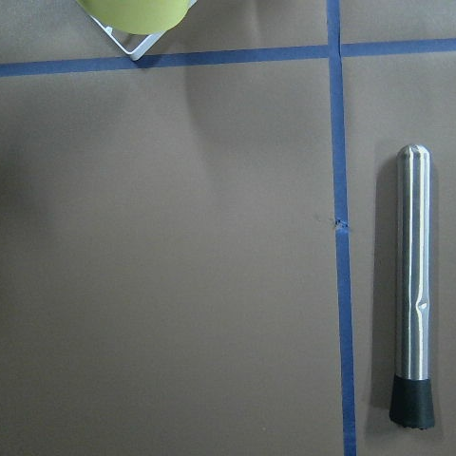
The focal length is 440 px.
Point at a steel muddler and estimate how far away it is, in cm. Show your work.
Position in the image: (412, 285)
Edge pixels: (412, 145), (412, 427)
Apparent size = 427 - 145 = 282 px
Real size ≈ 21.4 cm
Depth = focal length * real size / apparent size = 440 * 21.4 / 282 = 33.4 cm
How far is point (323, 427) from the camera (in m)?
0.347
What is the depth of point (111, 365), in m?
0.349
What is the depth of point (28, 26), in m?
0.342
